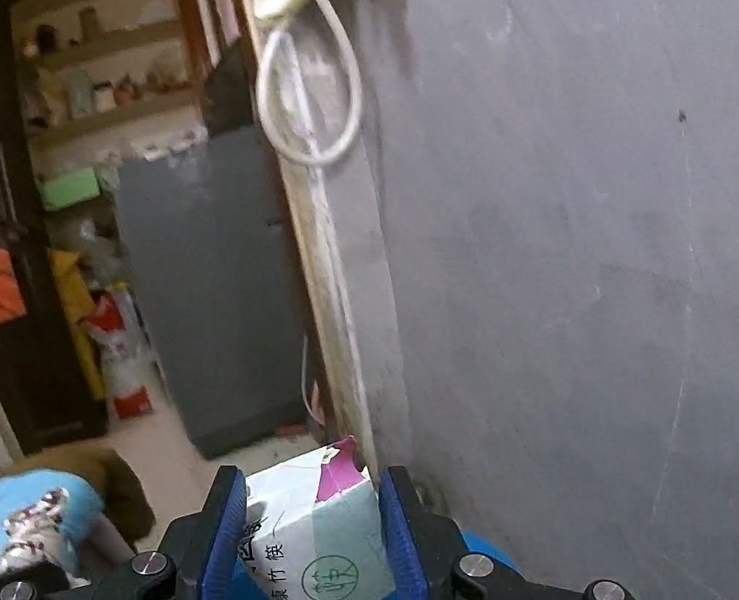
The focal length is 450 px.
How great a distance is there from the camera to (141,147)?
70.27 inches

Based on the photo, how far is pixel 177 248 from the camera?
3.467ft

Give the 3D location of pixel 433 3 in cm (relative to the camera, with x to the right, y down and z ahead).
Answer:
(9.9, -40.1, 51.0)

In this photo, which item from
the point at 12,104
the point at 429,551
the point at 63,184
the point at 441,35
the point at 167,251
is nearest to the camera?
the point at 429,551

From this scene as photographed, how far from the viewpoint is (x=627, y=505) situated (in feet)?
1.403

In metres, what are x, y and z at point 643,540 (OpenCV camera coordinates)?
(0.335, 0.259, 0.402)

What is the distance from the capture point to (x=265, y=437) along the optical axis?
1262 mm

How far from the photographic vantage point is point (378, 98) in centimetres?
72.0

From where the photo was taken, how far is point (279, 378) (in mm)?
1242

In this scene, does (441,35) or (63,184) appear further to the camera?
(63,184)

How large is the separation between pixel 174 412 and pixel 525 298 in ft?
4.558

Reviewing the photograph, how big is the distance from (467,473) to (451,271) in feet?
1.223

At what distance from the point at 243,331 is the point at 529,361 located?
818 mm

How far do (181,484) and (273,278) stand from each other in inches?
24.87

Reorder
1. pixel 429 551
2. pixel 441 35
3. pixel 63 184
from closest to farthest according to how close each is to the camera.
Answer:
pixel 429 551, pixel 441 35, pixel 63 184

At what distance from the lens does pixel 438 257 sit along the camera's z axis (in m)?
0.709

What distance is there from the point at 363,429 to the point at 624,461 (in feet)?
1.980

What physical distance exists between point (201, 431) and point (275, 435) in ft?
0.730

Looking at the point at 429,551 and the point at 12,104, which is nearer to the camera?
the point at 429,551

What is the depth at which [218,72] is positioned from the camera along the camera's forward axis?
50.57 inches

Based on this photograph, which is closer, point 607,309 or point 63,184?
point 607,309

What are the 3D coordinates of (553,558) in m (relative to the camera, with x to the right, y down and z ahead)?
(0.296, 0.376, 0.567)

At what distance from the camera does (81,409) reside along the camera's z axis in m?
1.368
